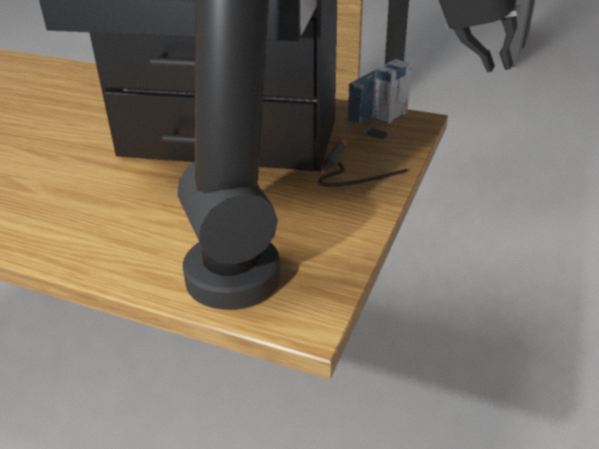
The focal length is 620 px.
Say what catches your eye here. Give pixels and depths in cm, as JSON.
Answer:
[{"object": "box", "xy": [361, 98], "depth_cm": 111.0}, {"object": "marker", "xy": [334, 154], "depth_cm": 101.3}]

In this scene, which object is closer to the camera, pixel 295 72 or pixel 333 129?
pixel 295 72

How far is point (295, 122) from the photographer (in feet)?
3.088

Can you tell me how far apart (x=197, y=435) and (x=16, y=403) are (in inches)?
18.39

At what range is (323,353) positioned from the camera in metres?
0.676

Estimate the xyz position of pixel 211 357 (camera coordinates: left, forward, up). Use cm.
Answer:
(23.3, 162.1, -35.2)

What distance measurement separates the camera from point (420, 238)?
203.4cm

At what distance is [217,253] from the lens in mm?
686

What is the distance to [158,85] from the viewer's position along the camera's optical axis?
3.102ft

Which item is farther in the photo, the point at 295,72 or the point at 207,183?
the point at 295,72

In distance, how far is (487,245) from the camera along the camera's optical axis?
78.73 inches

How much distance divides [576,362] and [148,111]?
4.115 ft

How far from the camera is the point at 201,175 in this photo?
66.8cm

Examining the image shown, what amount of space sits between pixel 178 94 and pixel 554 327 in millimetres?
1252

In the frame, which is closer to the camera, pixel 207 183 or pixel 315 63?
pixel 207 183

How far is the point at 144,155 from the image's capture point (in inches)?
40.34

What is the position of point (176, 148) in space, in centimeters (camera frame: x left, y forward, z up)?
(20.1, 100.5, 12.5)

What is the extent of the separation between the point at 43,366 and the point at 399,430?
924mm
